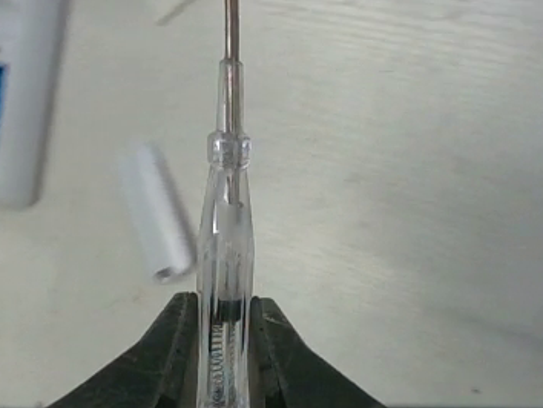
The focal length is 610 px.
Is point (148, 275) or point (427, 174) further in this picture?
point (148, 275)

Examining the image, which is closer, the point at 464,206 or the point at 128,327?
the point at 464,206

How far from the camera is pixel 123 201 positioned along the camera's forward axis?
27.1cm

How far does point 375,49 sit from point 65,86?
0.472 ft

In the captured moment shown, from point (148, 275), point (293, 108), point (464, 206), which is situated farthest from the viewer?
point (148, 275)

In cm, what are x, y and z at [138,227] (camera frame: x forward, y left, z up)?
(26.9, 6.0, -1.1)

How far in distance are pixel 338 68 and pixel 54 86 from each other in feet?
0.449

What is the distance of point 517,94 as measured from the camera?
20.6 cm

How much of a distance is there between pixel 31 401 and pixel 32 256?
3.10 inches

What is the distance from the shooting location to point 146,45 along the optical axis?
258 mm

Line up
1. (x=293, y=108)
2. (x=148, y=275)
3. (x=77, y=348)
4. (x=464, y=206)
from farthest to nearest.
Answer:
(x=77, y=348), (x=148, y=275), (x=293, y=108), (x=464, y=206)

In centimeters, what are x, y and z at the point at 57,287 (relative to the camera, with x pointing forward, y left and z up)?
(29.2, 10.6, -4.1)

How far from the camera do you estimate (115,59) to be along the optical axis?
0.869 feet

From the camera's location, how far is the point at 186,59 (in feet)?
0.826

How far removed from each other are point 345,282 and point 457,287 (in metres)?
0.041

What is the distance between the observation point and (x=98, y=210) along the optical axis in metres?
0.277

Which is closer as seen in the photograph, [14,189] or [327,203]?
[327,203]

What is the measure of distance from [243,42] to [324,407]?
18.6cm

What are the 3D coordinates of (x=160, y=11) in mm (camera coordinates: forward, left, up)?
(251, 46, 80)

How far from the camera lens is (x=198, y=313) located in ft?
0.469

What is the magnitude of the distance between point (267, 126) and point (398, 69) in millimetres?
54

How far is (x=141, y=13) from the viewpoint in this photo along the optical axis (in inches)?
10.15

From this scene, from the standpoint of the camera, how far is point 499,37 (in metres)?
0.206
